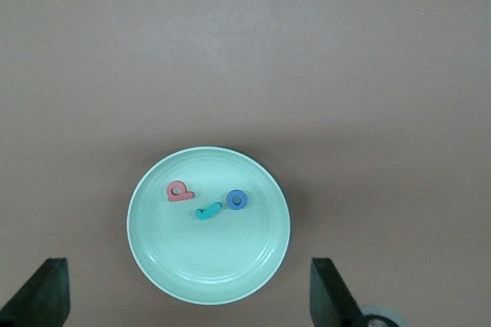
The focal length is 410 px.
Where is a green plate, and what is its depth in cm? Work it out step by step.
Position in the image: (216, 260)
Endpoints: (127, 225), (289, 225)
Size in the image = 289 - 127 = 162 px
Physical size ≈ 19.8 cm
Depth = focal length · physical size / size in the image = 410 · 19.8 / 162 = 50.1 cm
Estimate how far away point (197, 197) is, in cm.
51.5
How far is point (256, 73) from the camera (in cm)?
50.3
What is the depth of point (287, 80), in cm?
50.3
